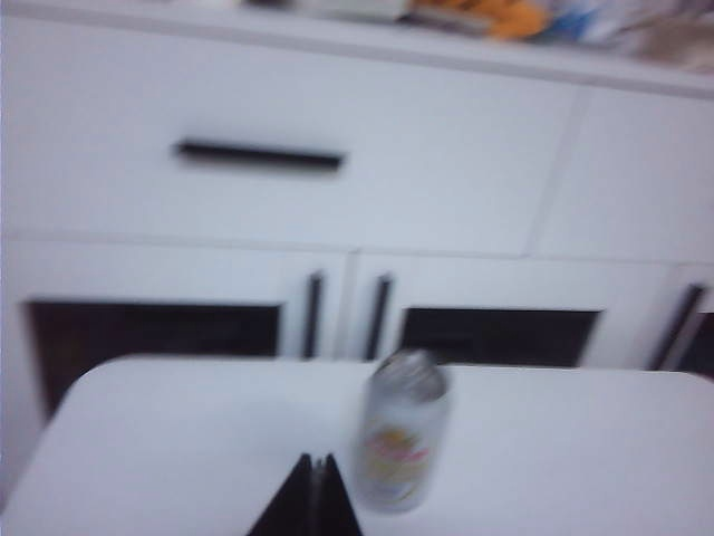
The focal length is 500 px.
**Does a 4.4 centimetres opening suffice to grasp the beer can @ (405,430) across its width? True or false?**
false

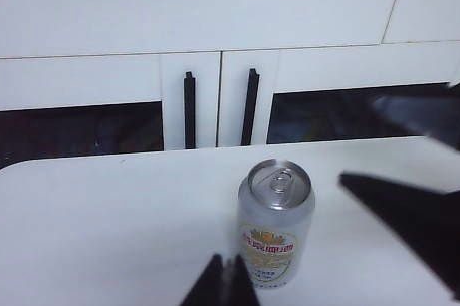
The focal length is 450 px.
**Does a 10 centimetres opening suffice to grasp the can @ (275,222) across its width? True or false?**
true

